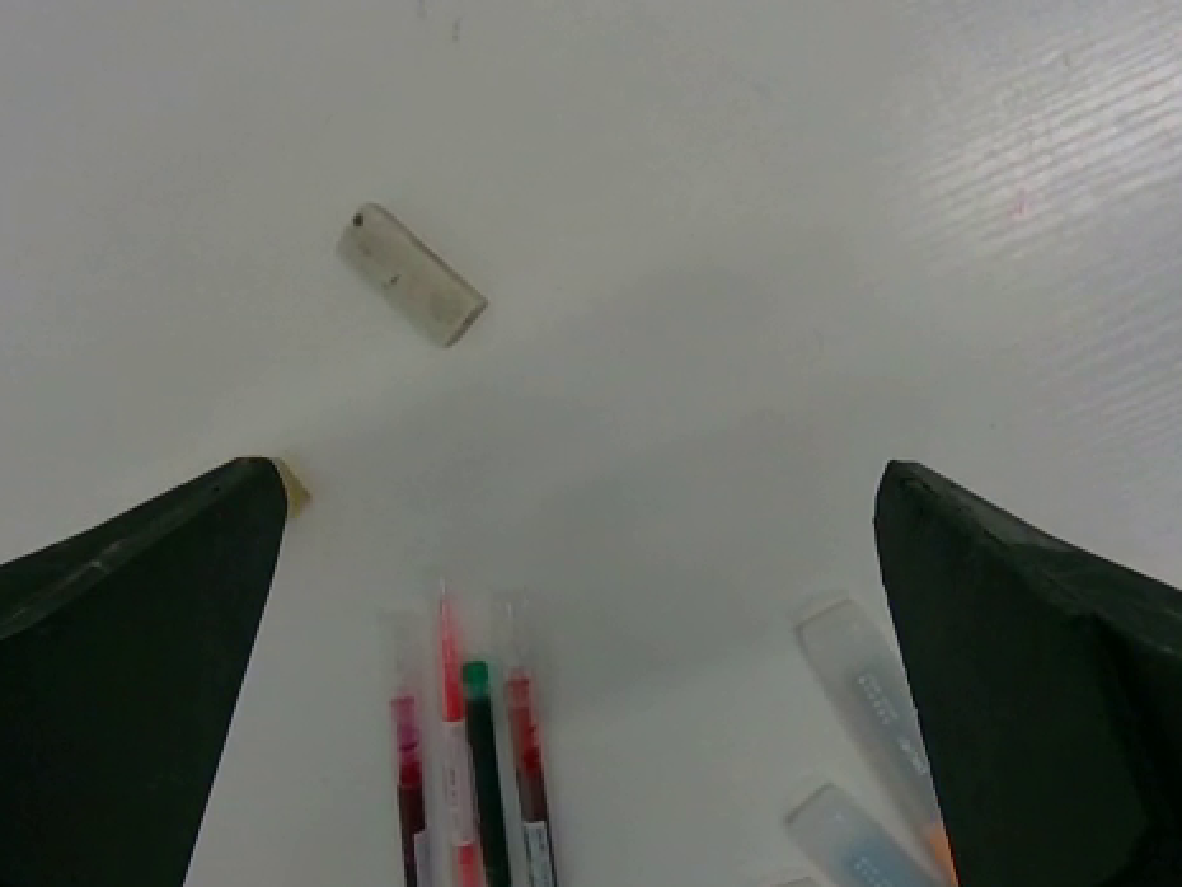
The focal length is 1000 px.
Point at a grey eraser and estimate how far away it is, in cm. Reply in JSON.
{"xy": [413, 275], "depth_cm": 33.8}
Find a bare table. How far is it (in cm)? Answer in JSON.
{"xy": [860, 77], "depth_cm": 30.6}
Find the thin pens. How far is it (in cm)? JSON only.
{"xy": [463, 801], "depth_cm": 36.2}
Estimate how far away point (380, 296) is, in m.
0.352
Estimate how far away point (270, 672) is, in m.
0.380
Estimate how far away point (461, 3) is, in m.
0.334
